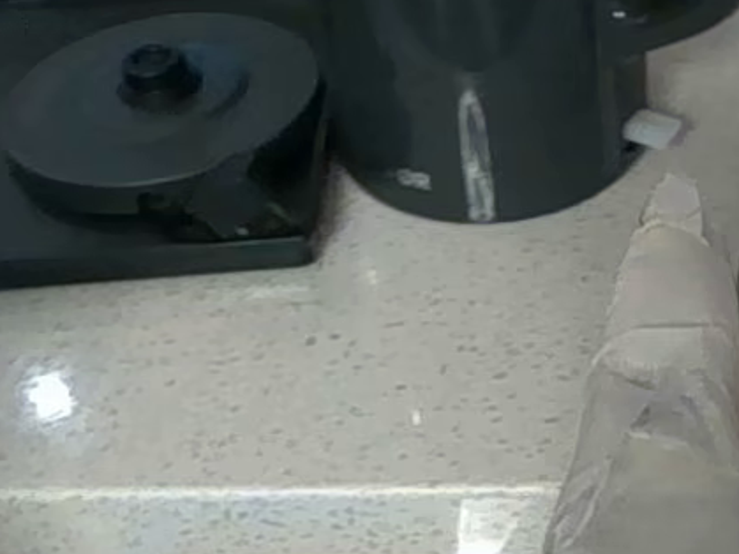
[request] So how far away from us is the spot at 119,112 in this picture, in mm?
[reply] 512 mm
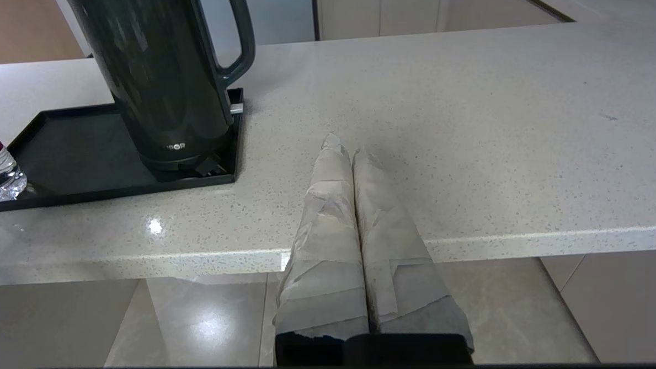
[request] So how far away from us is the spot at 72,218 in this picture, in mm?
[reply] 410 mm
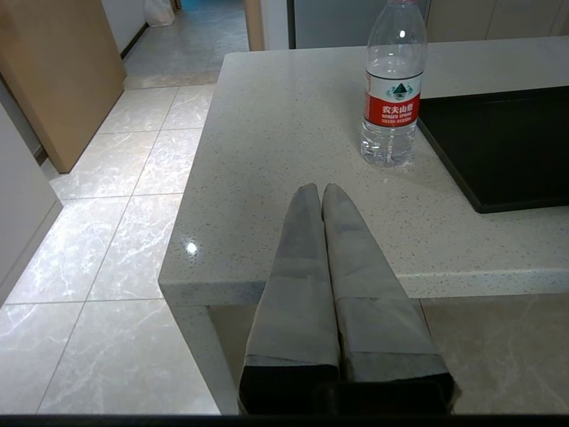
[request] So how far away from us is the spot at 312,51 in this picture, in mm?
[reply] 845 mm
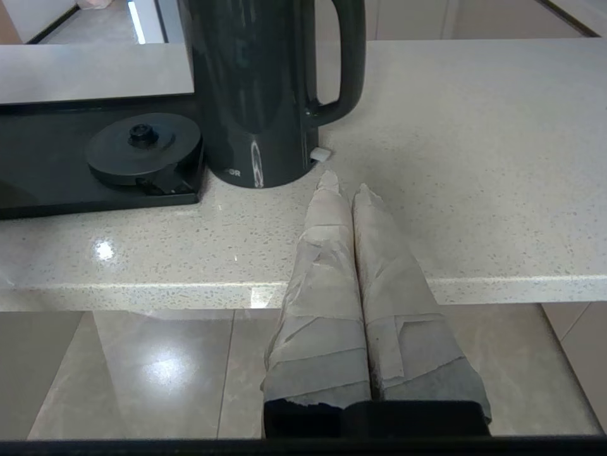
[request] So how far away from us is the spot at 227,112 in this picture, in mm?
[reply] 408 mm
